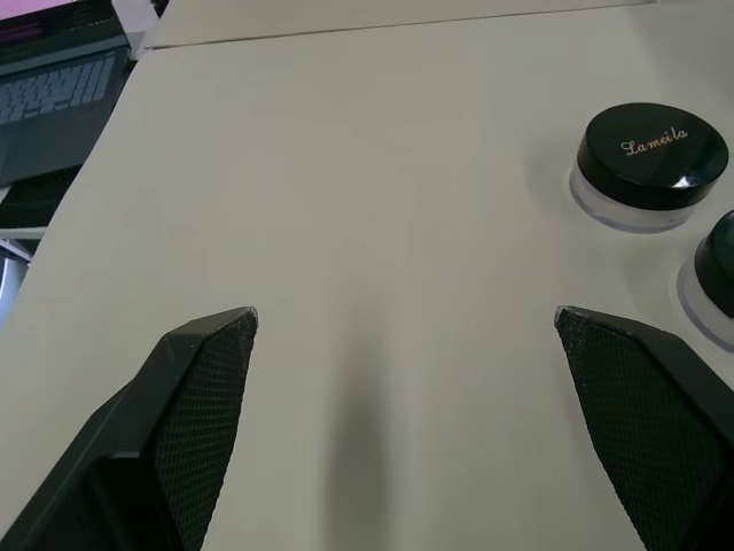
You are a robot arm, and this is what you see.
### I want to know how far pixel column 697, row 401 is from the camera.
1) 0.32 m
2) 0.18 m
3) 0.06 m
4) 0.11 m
3

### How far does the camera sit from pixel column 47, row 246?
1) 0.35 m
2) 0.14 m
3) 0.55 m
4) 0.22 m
4

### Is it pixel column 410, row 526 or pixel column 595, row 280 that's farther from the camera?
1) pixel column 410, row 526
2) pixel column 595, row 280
2

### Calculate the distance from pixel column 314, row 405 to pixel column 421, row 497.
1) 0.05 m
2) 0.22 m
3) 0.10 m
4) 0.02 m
1

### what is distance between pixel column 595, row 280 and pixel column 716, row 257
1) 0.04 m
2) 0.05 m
1

